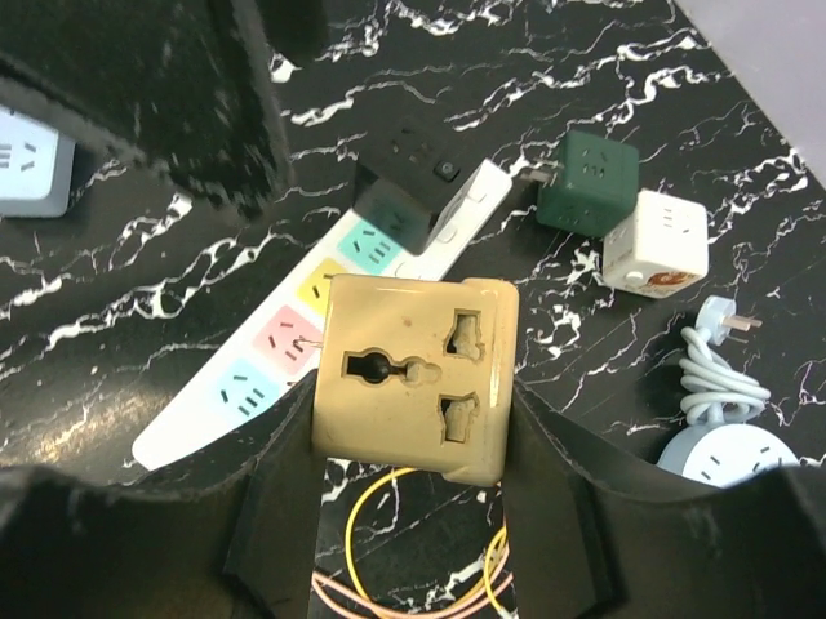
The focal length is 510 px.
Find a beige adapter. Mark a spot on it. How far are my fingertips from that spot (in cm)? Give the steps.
Where the fingertips would meet: pixel (412, 381), depth ≈ 14.9 cm
Beige adapter: pixel (414, 386), depth ≈ 11.4 cm
Ahead = object depth - fingertip depth = 11.4 - 14.9 = -3.5 cm
Right of the fingertips ≈ 0.1 cm
Down from the fingertips ≈ -0.3 cm
Straight-line distance = √(ahead² + right² + down²) = √((-3.5)² + 0.1² + (-0.3)²) = 3.5 cm
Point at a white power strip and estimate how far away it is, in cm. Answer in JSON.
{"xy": [262, 360], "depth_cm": 30.2}
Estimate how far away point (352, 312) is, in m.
0.117
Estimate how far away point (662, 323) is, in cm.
39.9
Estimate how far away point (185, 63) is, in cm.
6.0
